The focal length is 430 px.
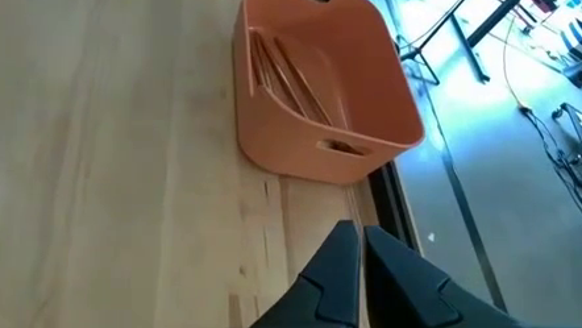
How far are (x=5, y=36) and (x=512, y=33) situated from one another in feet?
13.431

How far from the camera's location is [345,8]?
0.438 m

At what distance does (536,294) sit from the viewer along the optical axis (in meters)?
1.861

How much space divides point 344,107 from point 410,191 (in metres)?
1.528

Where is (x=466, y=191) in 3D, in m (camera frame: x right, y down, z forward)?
(0.886, 0.139, 2.072)

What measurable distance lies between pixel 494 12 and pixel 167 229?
3263mm

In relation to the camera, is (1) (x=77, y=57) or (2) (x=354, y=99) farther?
(2) (x=354, y=99)

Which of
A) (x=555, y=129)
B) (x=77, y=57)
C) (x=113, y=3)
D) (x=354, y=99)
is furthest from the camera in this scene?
(x=555, y=129)

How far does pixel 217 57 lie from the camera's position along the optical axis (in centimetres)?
40.1

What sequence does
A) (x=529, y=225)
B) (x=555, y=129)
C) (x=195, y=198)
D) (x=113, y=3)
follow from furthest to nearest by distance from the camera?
(x=555, y=129) > (x=529, y=225) > (x=113, y=3) > (x=195, y=198)

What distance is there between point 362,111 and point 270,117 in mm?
146

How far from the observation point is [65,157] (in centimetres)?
28.0

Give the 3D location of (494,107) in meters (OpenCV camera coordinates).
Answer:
(1.374, -0.383, 2.765)

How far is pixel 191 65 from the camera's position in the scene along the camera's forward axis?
1.246ft

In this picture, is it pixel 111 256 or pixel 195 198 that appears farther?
pixel 195 198

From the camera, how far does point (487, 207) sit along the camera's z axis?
2.073m

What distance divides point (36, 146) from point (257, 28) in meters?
0.243

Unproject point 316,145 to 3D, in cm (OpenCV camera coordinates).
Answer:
(1.9, -1.3, 30.8)

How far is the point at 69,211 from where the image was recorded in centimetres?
26.2

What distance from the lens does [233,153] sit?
34.5 cm

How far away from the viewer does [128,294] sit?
0.250 m

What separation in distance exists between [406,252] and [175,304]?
20.7cm

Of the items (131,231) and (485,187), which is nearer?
(131,231)
